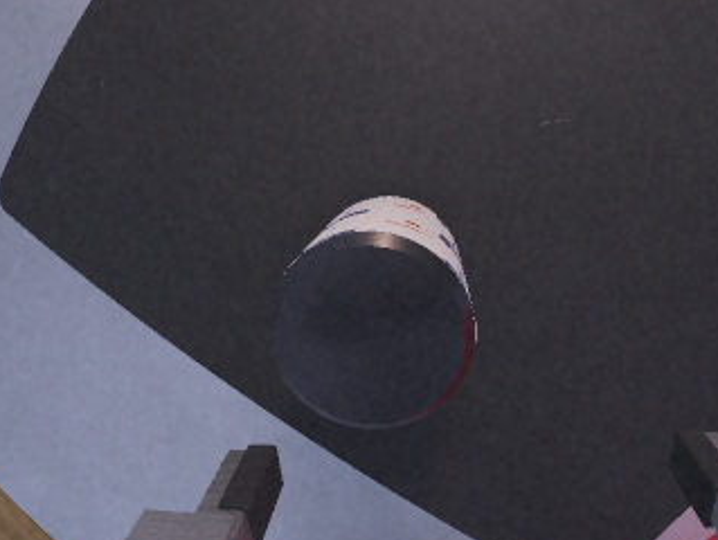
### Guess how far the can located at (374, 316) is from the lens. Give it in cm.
Looking through the camera, the can located at (374, 316) is about 20.0 centimeters away.

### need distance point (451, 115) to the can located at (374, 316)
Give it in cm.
Measured in 3D, the distance from point (451, 115) to the can located at (374, 316) is 13.3 centimeters.

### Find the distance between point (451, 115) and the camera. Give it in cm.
Point (451, 115) sits 28.7 centimeters from the camera.

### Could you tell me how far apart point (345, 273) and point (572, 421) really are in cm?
Between point (345, 273) and point (572, 421), the distance is 19.6 centimeters.

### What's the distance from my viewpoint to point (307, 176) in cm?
From the look of it, point (307, 176) is 30.2 centimeters from the camera.

